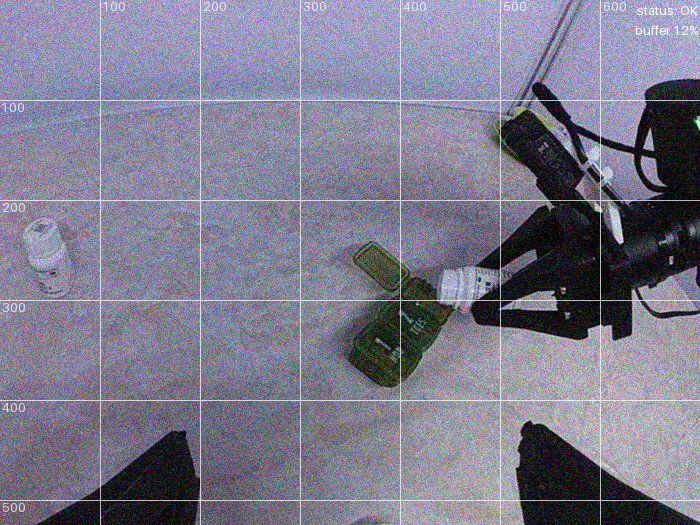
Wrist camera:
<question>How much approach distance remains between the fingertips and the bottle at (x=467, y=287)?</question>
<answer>154 mm</answer>
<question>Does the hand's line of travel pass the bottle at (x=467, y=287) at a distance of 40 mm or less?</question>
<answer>nope</answer>
